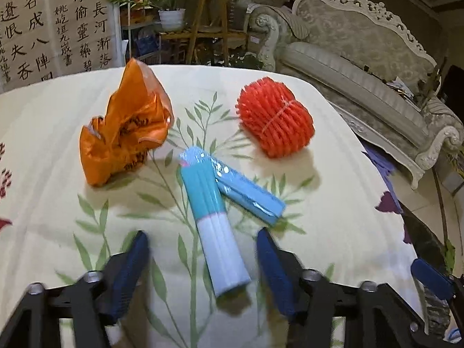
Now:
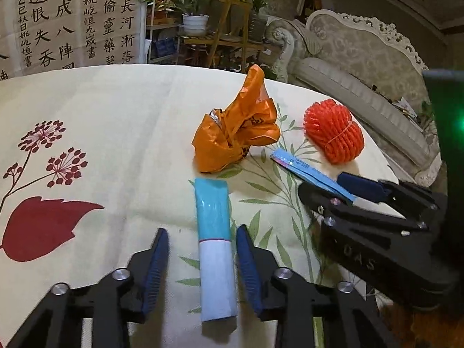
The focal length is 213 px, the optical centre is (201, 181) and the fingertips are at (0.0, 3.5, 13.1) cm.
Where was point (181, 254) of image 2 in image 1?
[57, 270]
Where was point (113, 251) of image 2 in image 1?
[14, 261]
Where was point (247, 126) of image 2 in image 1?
[132, 129]
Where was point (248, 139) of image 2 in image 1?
[136, 144]
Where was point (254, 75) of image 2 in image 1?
[127, 71]
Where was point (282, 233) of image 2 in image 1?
[161, 256]
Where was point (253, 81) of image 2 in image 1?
[125, 79]
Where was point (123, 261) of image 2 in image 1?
[19, 271]
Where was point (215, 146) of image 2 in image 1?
[89, 159]
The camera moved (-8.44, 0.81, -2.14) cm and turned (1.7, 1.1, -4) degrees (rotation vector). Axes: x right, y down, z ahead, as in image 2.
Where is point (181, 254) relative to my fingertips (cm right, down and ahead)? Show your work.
Same point in image 1: (57, 270)
Lens distortion: too large to triangulate
Estimated depth ≈ 12.0 cm
Right of the camera ≈ -1.2 cm
Down from the camera ≈ 4.3 cm
Offset = (right, down, depth) − fingertips = (-1.2, 4.3, 12.0) − (0.0, 3.5, 13.1) = (-1.2, 0.8, -1.1) cm
Between the fingers? yes
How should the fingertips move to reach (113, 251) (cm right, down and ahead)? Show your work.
Same point in image 1: (14, 261)
Lens distortion: too large to triangulate
Estimated depth ≈ 11.4 cm
Right of the camera ≈ -5.2 cm
Down from the camera ≈ 4.1 cm
Offset = (right, down, depth) − fingertips = (-5.2, 4.1, 11.4) − (0.0, 3.5, 13.1) = (-5.2, 0.6, -1.7) cm
Between the fingers? no
